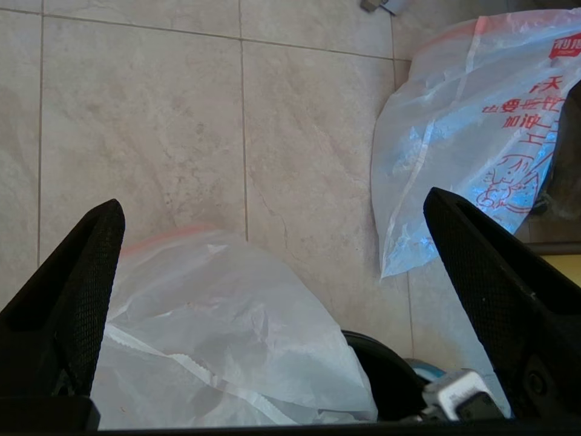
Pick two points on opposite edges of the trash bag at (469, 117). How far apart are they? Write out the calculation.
Physical span ~ 25.3 cm
Edges: (406, 82), (549, 162)
Apparent span = sqrt((549 - 406)**2 + (162 - 82)**2) = 164 px
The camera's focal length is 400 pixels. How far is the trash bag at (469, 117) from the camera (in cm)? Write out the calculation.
Distance from the camera = focal length * physical span / apparent span = 400 * 25.3 / 164 = 61.7 cm
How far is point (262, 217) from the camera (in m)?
0.657
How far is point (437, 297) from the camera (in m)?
0.734
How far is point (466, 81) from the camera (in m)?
0.579
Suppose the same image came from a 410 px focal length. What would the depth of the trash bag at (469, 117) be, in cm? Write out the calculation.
Distance from the camera = focal length * physical span / apparent span = 410 * 25.3 / 164 = 63.2 cm
